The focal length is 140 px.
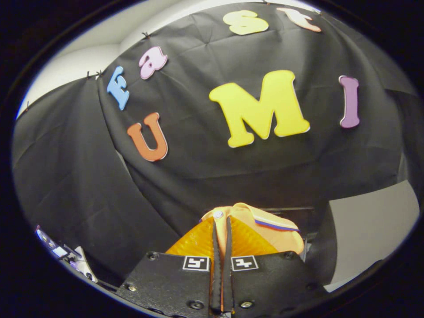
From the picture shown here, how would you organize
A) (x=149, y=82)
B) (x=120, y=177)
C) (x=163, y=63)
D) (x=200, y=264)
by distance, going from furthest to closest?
(x=120, y=177) > (x=149, y=82) > (x=163, y=63) > (x=200, y=264)

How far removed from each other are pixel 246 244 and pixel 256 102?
55.0 centimetres

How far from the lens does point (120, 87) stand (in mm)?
629

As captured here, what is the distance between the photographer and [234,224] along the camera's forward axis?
0.12 meters

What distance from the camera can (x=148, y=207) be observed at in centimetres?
92.0

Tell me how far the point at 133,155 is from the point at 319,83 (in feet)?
3.65

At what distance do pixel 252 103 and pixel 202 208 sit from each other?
2.517 ft

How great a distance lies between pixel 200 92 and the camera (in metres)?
0.55

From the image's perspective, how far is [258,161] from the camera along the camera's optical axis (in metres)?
0.63

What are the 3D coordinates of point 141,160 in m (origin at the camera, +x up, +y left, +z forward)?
(-0.010, 0.465, 0.850)

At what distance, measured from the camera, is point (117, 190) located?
75.4 cm

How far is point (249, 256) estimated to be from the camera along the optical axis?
6.1cm

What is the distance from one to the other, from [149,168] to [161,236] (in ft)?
2.04

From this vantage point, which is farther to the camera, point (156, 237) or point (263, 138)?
point (156, 237)

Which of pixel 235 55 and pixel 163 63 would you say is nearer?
pixel 235 55

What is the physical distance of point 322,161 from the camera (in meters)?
0.52

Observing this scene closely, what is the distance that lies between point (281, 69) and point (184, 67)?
0.41 m

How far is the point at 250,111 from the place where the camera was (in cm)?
52.6

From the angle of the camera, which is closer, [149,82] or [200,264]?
[200,264]

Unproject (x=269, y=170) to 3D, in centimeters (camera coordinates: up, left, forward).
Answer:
(-6.1, -26.9, 62.9)

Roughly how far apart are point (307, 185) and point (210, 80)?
0.72m

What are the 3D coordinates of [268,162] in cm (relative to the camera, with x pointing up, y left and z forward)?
(-1.9, -26.0, 61.4)

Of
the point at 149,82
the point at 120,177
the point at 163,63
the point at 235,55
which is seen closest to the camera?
the point at 235,55
